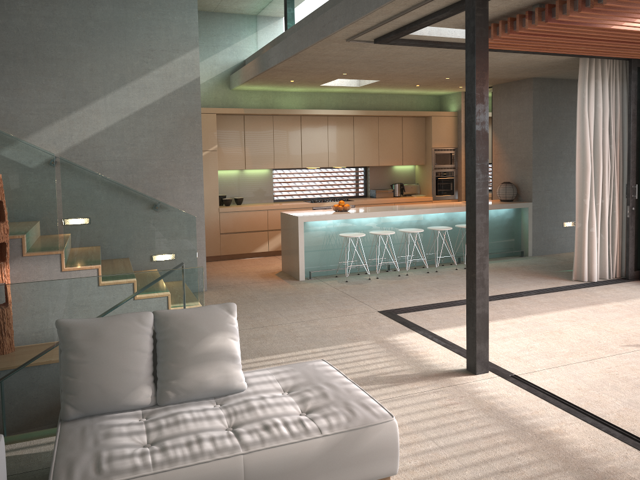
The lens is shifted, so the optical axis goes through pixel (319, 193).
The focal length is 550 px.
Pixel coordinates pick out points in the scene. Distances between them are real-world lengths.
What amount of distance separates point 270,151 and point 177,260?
4.34 metres

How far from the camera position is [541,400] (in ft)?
12.4

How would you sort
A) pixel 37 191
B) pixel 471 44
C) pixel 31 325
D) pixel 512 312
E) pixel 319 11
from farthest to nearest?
pixel 319 11, pixel 512 312, pixel 37 191, pixel 471 44, pixel 31 325

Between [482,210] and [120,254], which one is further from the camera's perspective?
[120,254]

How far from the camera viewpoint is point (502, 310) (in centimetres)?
608

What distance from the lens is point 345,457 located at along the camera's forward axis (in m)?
2.63

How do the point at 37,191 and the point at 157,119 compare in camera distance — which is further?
the point at 157,119

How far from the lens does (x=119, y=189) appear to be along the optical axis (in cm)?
550

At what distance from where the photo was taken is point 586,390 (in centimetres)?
398

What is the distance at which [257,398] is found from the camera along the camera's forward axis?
2998 mm

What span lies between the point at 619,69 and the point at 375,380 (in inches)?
224

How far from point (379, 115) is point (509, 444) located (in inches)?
308

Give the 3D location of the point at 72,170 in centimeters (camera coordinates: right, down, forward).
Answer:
(-239, -23, 534)

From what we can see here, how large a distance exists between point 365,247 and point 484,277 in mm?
4041

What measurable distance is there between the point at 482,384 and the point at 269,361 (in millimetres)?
1723

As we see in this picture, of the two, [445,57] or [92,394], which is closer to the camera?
[92,394]

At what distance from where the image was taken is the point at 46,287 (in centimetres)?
338

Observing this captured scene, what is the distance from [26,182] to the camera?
5.19 metres

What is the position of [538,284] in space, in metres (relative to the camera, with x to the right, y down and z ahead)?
(2.86, 1.18, 7.22)

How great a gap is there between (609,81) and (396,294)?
13.1ft

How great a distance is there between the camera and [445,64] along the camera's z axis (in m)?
7.55

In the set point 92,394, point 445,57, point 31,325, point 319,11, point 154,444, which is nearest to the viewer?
point 154,444

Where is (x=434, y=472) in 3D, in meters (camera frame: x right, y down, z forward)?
(0.61, 1.49, 2.96)
